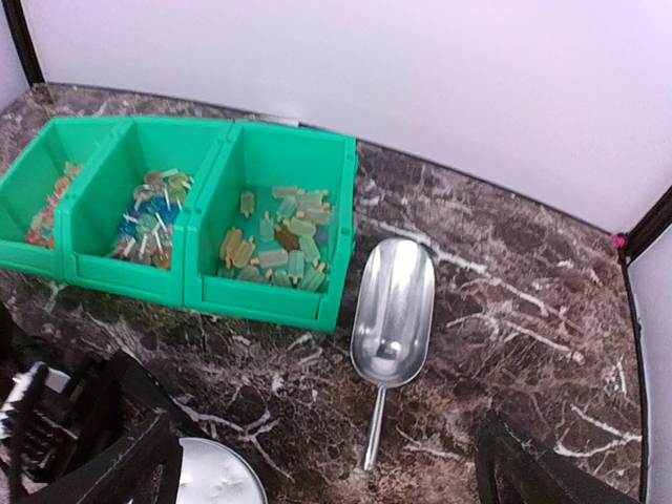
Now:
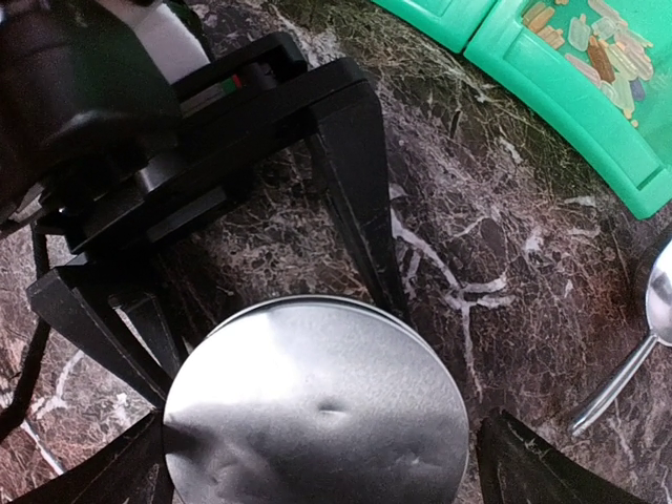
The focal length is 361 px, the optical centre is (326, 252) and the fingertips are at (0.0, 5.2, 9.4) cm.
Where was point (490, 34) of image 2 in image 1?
[190, 291]
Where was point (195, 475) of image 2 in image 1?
out of view
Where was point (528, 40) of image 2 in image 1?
[208, 283]
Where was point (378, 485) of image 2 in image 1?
out of view
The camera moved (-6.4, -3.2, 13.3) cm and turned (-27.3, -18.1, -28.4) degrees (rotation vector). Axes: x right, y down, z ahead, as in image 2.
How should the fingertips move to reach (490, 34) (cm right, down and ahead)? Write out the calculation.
Match in image 1: (190, 291)
Lens distortion: too large to triangulate
Depth: about 12.3 cm
Right of the camera: about 7.0 cm
Down from the camera: about -9.3 cm
From the fingertips = (right, down, depth) - fingertips = (7.0, -9.3, 12.3) - (0.0, 5.2, 9.4) = (7.0, -14.5, 2.9) cm
Would closing now pinch that exact spot? no
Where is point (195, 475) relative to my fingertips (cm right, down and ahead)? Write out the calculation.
Match in image 1: out of view, so can't triangulate
Depth: about 8.0 cm
Right of the camera: about -3.5 cm
Down from the camera: about 6.0 cm
From the fingertips = (right, down, depth) - fingertips = (-3.5, 6.0, 8.0) - (0.0, 5.2, 9.4) = (-3.5, 0.8, -1.4) cm
Would closing now pinch that exact spot? maybe
